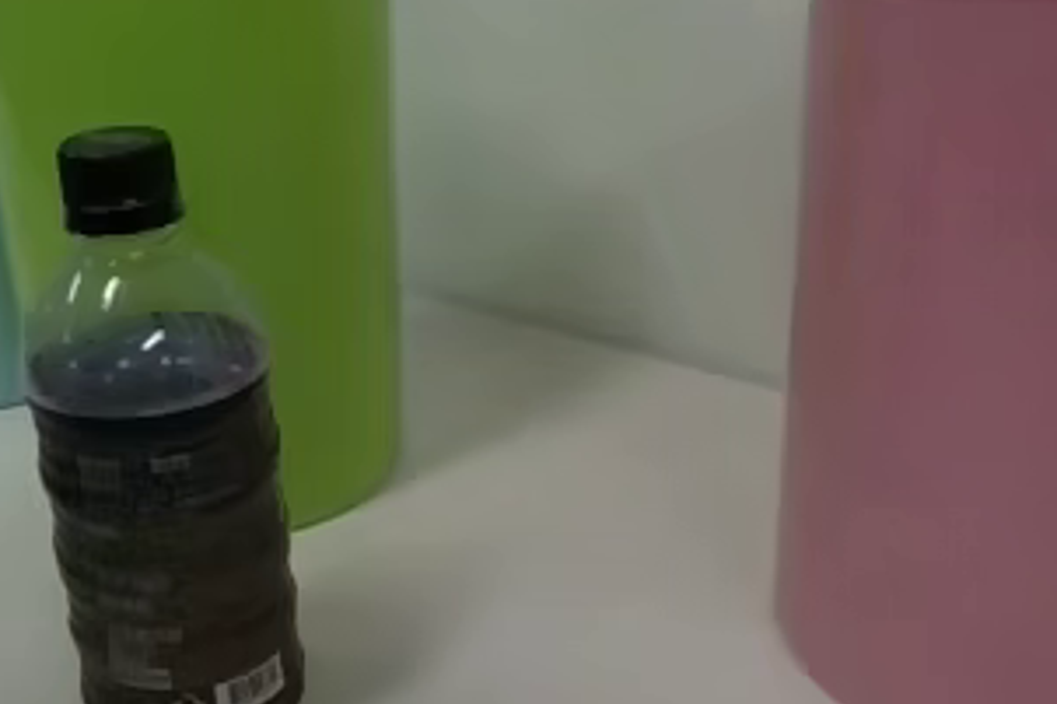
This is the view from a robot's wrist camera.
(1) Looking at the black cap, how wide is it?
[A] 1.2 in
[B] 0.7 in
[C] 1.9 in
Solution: A
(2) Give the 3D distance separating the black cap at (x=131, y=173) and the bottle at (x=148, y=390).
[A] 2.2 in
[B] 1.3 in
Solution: A
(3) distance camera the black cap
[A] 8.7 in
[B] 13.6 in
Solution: B
